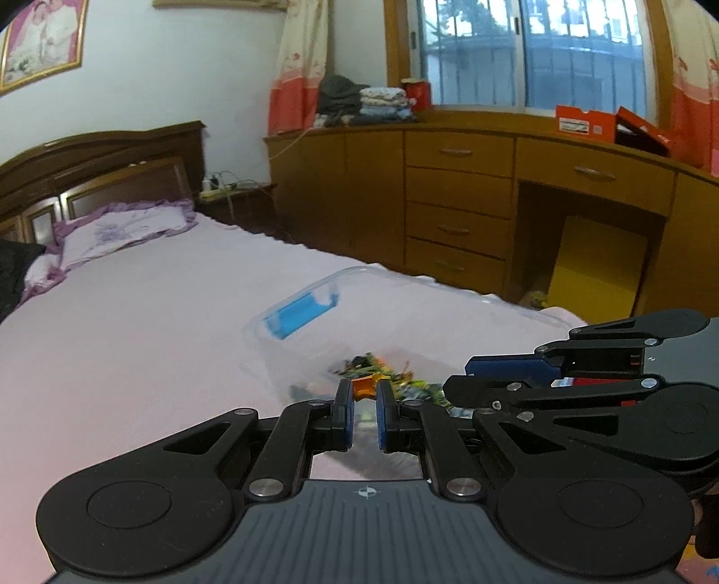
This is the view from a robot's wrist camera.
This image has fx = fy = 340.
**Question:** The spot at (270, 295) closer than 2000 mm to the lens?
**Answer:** Yes.

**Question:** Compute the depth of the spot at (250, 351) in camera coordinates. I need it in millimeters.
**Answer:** The spot at (250, 351) sits about 492 mm away.

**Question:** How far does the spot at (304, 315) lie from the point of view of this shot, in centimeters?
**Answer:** That's 37.5 cm.

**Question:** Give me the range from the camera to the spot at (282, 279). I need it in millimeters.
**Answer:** Around 742 mm.

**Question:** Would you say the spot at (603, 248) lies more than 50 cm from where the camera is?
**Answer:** Yes.

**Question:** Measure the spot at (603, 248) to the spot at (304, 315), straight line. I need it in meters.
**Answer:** They're about 1.426 m apart.

